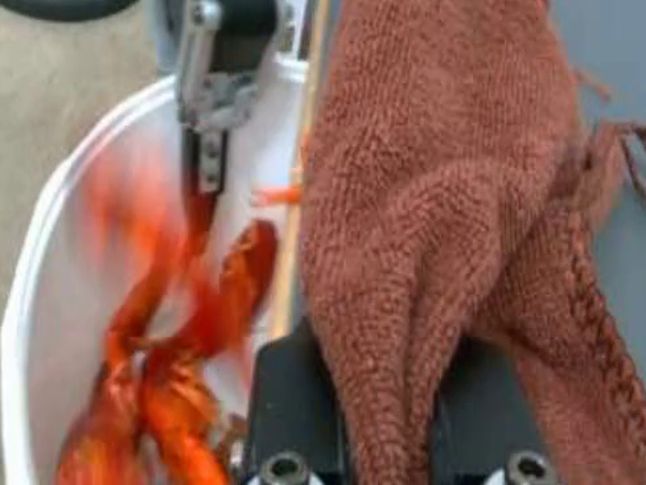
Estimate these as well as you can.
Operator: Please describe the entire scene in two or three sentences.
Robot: A reddish-brown knitted or woven cloth hangs in the foreground, close to the dark gripper parts at the bottom edge of the view. To the left is a white, round-rimmed container holding shiny orange-red items, some of them blurred, with a dark mechanical arm or tool reaching into it. A grey surface is visible on the right, and a beige surface appears at the upper left.
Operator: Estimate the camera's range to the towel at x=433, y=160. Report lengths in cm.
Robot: 12.4 cm, roughly.
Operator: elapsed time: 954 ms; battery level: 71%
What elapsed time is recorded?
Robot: 954 ms
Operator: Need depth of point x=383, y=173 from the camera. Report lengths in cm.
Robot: Roughly 12.1 cm from the viewpoint.
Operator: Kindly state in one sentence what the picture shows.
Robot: The picture shows a reddish-brown cloth at a dark gripper, beside a white container of shiny orange-red items into which another mechanical tool reaches.
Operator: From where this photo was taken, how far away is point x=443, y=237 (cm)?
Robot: Maybe 11.6 cm.
